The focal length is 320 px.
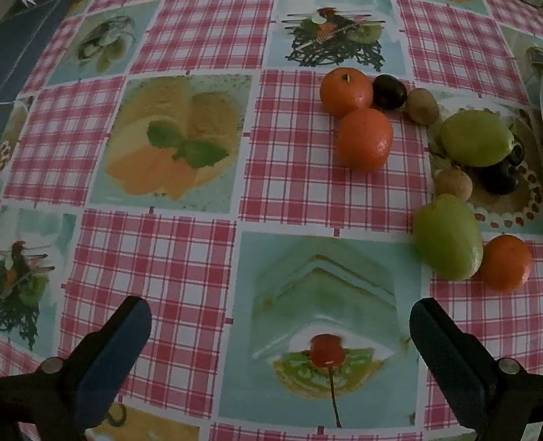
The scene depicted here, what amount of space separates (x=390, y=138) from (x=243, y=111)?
10.6 centimetres

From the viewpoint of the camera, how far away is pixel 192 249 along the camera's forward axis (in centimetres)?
19.3

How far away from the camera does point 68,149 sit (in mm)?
226

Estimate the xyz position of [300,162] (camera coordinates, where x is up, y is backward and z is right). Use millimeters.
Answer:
(38, -204, 19)

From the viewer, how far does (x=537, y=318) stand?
0.505 ft

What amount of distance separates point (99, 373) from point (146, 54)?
0.273 m

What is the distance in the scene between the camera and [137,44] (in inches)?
9.95

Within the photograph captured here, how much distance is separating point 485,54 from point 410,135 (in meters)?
0.143

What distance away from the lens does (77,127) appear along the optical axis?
0.232 m

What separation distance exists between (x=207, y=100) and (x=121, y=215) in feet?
0.351

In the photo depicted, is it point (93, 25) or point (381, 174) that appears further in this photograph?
point (93, 25)

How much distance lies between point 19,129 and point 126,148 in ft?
0.529

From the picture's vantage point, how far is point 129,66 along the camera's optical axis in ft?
0.801

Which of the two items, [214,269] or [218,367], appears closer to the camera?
[218,367]

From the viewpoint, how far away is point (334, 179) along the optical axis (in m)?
0.198

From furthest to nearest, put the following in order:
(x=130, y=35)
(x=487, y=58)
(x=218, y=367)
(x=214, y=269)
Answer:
(x=130, y=35)
(x=487, y=58)
(x=214, y=269)
(x=218, y=367)

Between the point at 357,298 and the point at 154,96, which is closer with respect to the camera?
the point at 357,298

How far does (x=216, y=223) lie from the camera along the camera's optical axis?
0.645ft

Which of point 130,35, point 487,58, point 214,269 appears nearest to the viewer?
point 214,269

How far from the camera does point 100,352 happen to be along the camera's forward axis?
0.072 meters

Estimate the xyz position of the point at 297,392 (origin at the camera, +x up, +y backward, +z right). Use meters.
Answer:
(-0.098, -0.160, 0.014)

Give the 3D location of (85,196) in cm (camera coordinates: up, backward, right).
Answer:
(1.7, -21.2, -14.3)

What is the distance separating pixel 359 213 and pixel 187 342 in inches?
5.18
